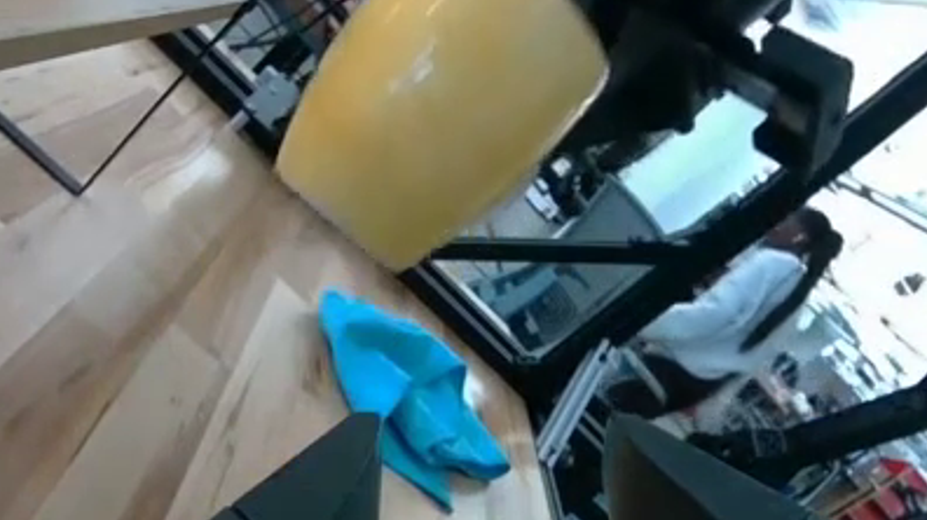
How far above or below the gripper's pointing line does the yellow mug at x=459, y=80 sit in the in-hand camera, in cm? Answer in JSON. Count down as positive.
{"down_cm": -4.5}
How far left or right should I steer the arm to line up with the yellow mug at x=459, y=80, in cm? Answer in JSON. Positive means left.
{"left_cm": 0.3}
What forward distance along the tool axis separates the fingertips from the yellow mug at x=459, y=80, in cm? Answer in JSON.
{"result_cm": 15.2}
